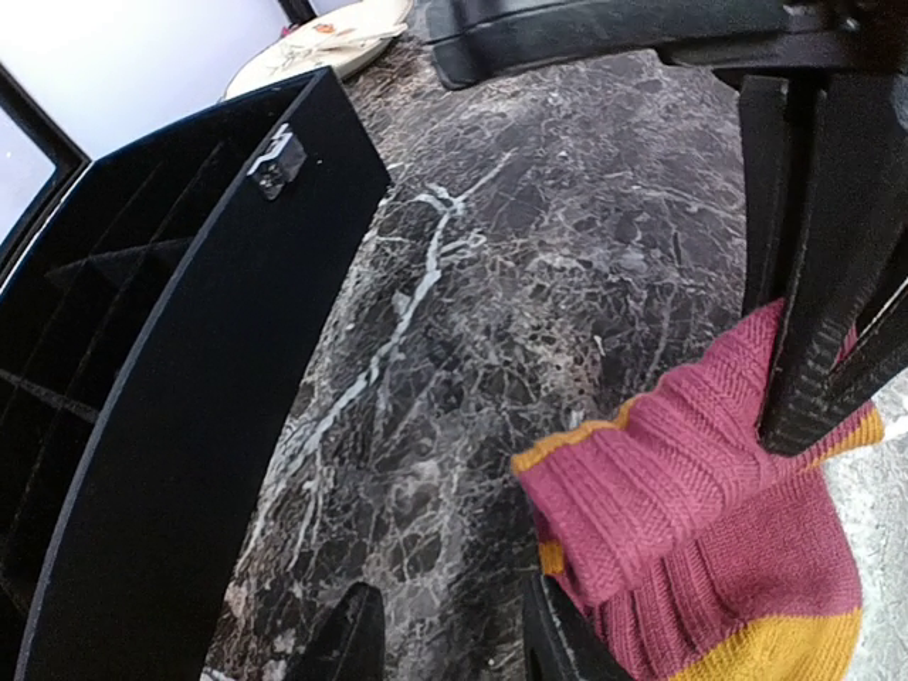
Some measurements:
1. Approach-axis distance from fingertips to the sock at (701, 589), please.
0.008 metres.
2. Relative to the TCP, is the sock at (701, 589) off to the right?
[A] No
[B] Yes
[B]
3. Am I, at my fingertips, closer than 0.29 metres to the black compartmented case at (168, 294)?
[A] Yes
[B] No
[A]
